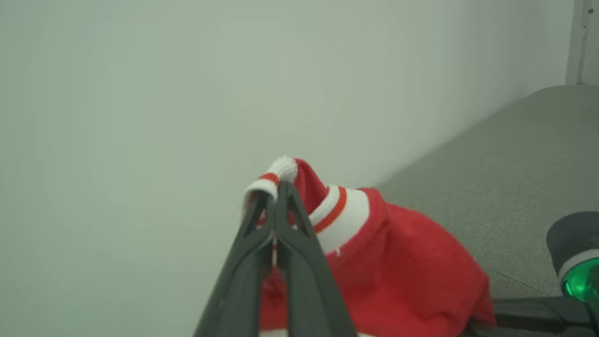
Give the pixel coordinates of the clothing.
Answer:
[404,280]

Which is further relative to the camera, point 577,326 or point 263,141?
point 263,141

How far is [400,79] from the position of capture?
0.76 m

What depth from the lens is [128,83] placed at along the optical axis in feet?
1.31

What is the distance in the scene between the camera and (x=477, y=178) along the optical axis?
0.63 m

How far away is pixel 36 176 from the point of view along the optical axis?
355 millimetres

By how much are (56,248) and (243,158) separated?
31.1cm

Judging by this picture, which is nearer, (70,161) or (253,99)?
(70,161)

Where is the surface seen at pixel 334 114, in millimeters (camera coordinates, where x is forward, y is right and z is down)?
(659, 78, -114)

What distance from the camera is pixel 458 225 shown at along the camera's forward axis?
51.4cm

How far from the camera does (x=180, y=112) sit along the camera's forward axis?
45.4cm

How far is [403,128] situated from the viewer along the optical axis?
2.678 feet

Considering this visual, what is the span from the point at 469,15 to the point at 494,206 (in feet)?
1.89

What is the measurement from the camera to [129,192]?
1.419ft

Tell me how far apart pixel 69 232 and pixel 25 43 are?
0.24 metres

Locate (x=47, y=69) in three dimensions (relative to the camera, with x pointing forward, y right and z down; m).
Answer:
(0.338, -0.296, -0.119)

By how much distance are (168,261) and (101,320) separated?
0.13m

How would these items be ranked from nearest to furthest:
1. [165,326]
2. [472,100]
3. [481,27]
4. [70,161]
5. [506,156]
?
1. [70,161]
2. [165,326]
3. [506,156]
4. [481,27]
5. [472,100]
